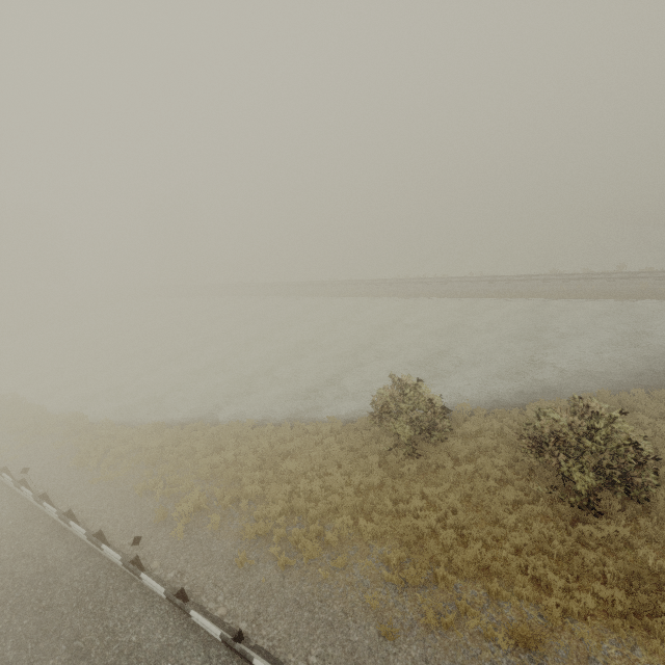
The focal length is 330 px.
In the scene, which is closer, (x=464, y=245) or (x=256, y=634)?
(x=256, y=634)

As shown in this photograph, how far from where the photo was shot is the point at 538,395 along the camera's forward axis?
1541cm

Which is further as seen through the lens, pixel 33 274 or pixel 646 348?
pixel 33 274

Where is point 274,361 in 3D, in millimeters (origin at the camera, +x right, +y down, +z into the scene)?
(-4228, 2095, 24375)

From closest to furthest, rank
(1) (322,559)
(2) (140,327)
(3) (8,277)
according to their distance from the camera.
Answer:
(1) (322,559)
(2) (140,327)
(3) (8,277)

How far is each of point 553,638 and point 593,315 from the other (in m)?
21.8

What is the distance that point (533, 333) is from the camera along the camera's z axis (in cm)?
2177

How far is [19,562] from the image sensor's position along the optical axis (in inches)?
423

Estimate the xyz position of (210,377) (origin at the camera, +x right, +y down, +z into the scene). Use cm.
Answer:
(-863, 319, 2350)

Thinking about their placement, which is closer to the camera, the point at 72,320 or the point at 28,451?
the point at 28,451

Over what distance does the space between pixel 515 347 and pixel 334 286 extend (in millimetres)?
22937

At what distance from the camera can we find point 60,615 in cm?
895

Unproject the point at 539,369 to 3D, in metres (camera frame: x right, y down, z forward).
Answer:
(10.94, 1.95, 17.55)

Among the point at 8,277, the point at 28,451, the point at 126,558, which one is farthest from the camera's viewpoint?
the point at 8,277

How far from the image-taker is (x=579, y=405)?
9.27 metres

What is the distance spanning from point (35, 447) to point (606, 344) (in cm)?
3163

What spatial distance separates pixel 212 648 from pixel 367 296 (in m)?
30.6

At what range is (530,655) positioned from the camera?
6949 mm
